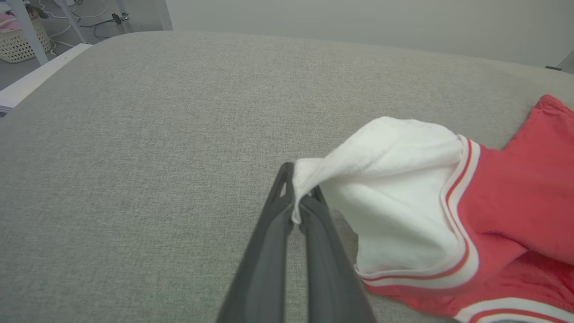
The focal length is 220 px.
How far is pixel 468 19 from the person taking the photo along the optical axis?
1.813 feet

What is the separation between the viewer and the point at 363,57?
34.7cm

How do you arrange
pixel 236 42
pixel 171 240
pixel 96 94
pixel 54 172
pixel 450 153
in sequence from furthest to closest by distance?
pixel 236 42
pixel 96 94
pixel 54 172
pixel 171 240
pixel 450 153

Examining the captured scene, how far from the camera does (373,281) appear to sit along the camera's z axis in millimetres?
135

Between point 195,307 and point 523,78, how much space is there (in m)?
0.586

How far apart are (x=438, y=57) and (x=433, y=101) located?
0.177 metres

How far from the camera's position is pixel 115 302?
0.434 feet

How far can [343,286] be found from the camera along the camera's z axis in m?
0.056

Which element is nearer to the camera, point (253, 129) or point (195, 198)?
point (195, 198)

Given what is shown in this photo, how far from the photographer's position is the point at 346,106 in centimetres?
25.4

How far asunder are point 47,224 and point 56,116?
13.5 cm

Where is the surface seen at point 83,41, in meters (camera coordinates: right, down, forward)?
(-0.981, -0.544, 1.007)

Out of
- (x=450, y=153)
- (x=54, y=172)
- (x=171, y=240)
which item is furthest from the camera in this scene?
(x=54, y=172)

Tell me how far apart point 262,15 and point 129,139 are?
1.700 feet

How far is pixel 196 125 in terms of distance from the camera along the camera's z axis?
8.65 inches

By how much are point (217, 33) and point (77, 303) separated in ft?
1.277

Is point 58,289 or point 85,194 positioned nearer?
point 58,289

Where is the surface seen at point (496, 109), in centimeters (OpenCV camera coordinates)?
(27.8, -6.0, 28.1)

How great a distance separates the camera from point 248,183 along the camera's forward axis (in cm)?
18.5

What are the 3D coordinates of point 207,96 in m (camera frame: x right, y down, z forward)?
(-0.091, -0.066, 0.249)

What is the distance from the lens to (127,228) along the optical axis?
157 millimetres

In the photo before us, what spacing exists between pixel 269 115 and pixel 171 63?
6.66 inches

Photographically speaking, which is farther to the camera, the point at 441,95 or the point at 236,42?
the point at 236,42
